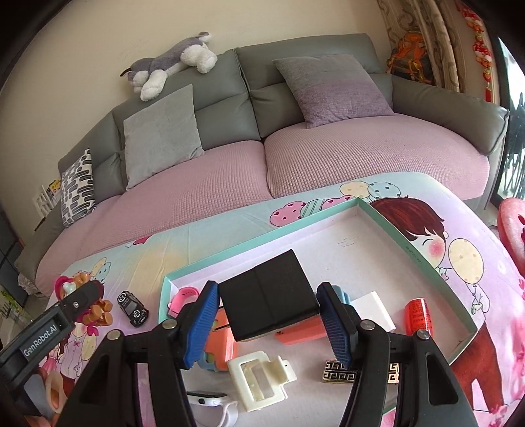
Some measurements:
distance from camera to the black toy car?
Somewhere near 231 mm.
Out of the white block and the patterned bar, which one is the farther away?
The white block is further away.
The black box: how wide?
48 mm
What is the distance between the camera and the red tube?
It's about 132 mm away.
